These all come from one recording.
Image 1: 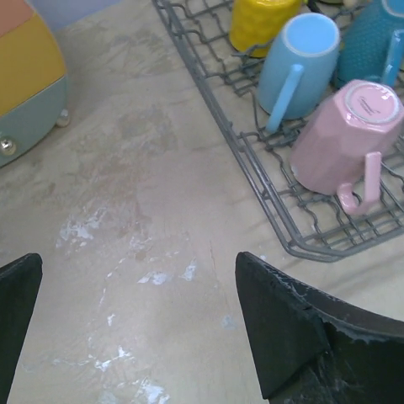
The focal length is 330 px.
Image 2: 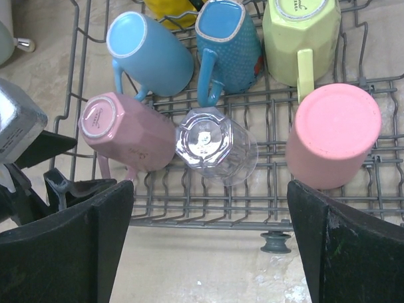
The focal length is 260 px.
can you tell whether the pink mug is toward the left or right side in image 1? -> Right.
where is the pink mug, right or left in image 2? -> Left.
